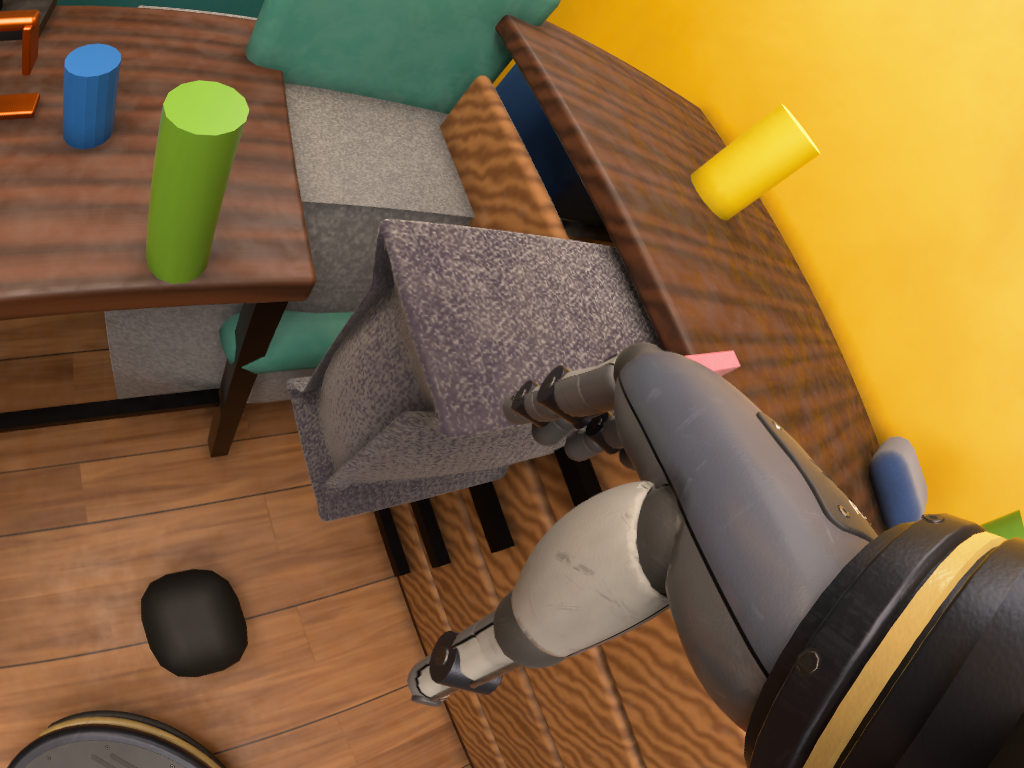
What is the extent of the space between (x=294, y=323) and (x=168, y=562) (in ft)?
2.191

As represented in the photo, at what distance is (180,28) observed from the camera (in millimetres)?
589

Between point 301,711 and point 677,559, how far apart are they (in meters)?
1.242

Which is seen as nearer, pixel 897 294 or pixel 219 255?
pixel 219 255

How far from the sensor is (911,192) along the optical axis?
86.2 cm

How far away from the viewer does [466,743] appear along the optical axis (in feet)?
3.504

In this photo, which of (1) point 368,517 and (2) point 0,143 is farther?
(1) point 368,517

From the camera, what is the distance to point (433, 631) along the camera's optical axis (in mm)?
1102

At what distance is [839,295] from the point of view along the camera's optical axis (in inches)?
40.79

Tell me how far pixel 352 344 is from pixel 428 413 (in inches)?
5.67

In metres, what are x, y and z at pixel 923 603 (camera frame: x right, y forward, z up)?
(0.051, 0.046, -0.027)

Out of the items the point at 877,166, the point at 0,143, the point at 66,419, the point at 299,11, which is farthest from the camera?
the point at 877,166

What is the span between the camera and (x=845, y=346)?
3.407 ft

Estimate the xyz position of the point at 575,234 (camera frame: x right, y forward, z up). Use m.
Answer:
(0.153, 1.214, 0.361)

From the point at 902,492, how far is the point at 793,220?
2.264ft

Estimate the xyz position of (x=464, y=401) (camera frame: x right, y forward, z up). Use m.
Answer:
(-0.038, 0.413, -0.014)

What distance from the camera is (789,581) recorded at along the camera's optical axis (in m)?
0.066

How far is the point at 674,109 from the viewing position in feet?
3.400

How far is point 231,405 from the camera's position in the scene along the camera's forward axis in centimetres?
86.1

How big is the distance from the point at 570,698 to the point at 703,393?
0.857m

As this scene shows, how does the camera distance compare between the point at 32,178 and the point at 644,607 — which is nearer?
the point at 644,607

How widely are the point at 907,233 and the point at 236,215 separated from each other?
1266mm

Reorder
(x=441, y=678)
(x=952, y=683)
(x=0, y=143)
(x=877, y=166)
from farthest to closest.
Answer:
(x=877, y=166), (x=0, y=143), (x=441, y=678), (x=952, y=683)
